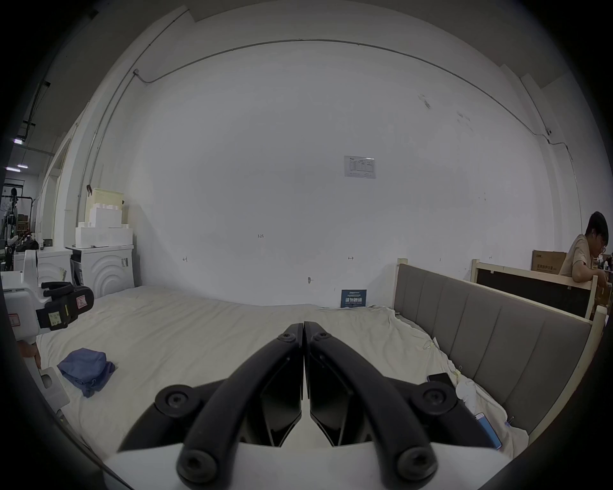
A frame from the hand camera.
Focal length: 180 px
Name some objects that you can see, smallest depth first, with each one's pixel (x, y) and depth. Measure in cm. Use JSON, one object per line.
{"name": "white paper notice", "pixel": [355, 166], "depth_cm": 117.8}
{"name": "dark blue sign", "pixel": [350, 298], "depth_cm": 120.5}

